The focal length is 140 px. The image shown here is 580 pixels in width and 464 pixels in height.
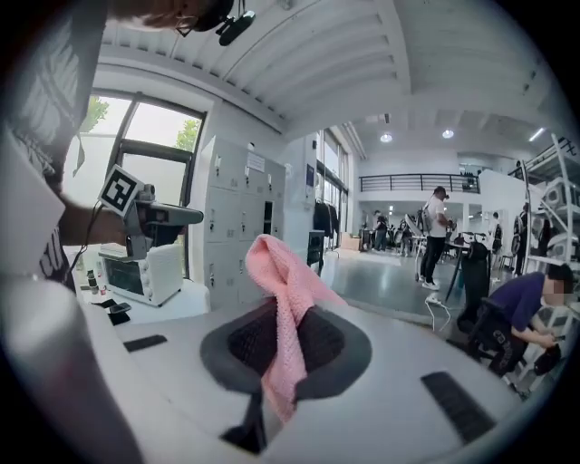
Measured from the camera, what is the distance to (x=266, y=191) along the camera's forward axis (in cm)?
140.0

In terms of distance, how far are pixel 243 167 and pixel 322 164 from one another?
312.8 cm

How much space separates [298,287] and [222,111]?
6.767ft

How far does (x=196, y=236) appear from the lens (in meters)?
1.079

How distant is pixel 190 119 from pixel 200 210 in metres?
1.431

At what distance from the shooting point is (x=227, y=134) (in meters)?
1.371

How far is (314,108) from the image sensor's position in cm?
159.8

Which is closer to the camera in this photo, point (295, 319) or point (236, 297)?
point (295, 319)

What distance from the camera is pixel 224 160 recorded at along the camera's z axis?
1012 mm

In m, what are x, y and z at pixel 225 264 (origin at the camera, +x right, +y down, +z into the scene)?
(-0.560, 0.294, 1.108)

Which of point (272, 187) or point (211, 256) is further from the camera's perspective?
point (272, 187)

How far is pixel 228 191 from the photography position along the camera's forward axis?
1.080 metres

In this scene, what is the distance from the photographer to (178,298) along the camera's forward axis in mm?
564

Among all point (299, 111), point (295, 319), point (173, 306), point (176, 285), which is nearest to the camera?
point (295, 319)

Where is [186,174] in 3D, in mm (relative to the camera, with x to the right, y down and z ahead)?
(-1218, -661, 1320)

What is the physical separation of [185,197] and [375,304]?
250.9 cm

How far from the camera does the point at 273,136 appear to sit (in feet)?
6.362

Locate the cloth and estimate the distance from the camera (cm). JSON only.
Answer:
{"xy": [289, 299], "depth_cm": 9.9}
